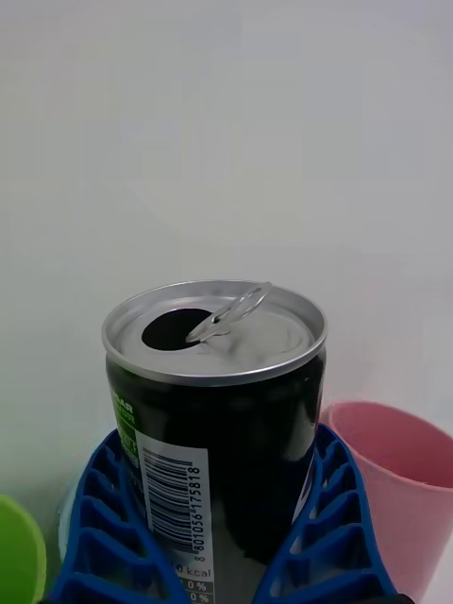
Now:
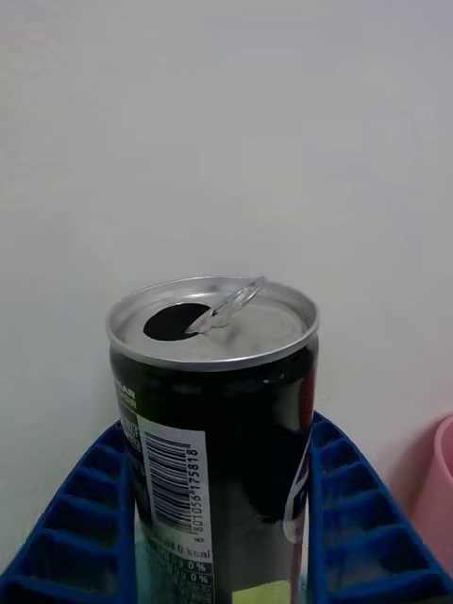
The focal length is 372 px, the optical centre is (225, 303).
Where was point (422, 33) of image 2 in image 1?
[320, 170]
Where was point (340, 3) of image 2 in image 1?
[280, 151]
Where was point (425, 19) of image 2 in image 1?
[321, 164]
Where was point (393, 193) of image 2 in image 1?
[304, 248]
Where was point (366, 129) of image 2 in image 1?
[291, 212]
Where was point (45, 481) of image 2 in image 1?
[87, 400]
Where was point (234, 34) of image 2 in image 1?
[228, 158]
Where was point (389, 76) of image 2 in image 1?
[303, 188]
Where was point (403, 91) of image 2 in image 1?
[310, 196]
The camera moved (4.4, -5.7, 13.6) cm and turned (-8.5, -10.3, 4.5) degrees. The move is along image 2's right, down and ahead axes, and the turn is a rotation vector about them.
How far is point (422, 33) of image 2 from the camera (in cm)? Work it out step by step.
Match in image 1: (320, 170)
Lens distortion: small
With the camera's turn undone = (320, 170) rotated by (8.5, 10.3, -4.5) degrees = (391, 81)
Shift in y = 81 - 33 = 48 px
Pixels from centre = 81 - 303 = -222 px
Depth = (focal length * move down - pixels from centre * move ahead) / shift = (372 * (-5.7) - (-222) * 13.6) / 48 = (-2120.4 - (-3019.2)) / 48 = 898.8 / 48 = 18.7 cm
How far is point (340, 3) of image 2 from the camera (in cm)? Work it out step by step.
Match in image 1: (280, 151)
Lens distortion: small
With the camera's turn undone = (280, 151) rotated by (8.5, 10.3, -4.5) degrees = (342, 66)
Shift in y = 66 - 3 = 63 px
Pixels from centre = 66 - 303 = -237 px
Depth = (focal length * move down - pixels from centre * move ahead) / shift = (372 * (-5.7) - (-237) * 13.6) / 63 = (-2120.4 - (-3223.2)) / 63 = 1102.8 / 63 = 17.5 cm
